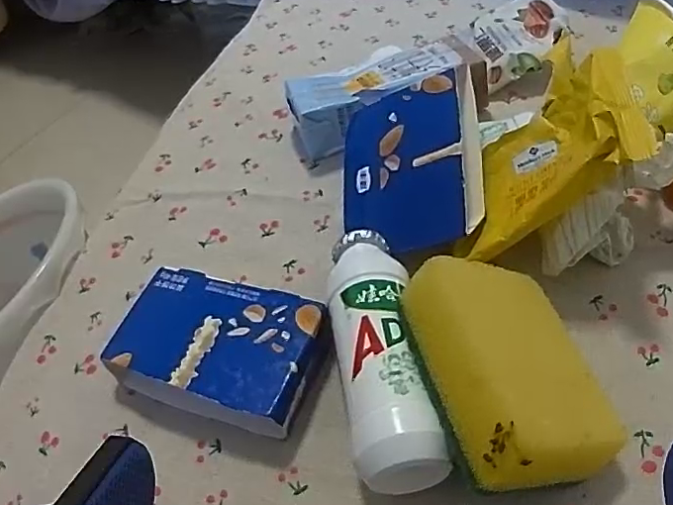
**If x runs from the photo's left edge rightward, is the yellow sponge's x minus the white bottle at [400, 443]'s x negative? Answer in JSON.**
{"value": "no"}

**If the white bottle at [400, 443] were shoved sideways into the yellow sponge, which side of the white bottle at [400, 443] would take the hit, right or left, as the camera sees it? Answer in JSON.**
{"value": "right"}

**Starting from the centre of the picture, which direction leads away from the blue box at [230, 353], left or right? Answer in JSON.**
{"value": "right"}

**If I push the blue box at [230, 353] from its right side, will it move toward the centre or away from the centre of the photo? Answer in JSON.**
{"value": "away from the centre"}

